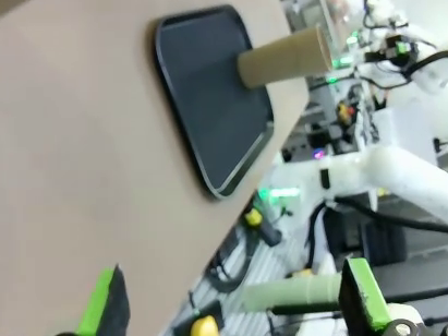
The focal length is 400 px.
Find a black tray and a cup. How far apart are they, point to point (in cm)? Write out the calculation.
Black tray: at (224, 118), depth ≈ 61.4 cm
Cup: at (301, 54), depth ≈ 63.7 cm
Gap across the image ≈ 17.0 cm
Depth gap = 63.7 - 61.4 = 2.3 cm
Total distance = √(gap across the image² + depth gap²) = √(17.0² + 2.3²) = 17.2 cm
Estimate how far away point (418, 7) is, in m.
4.18
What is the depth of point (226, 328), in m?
0.77
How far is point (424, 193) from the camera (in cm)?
86.2
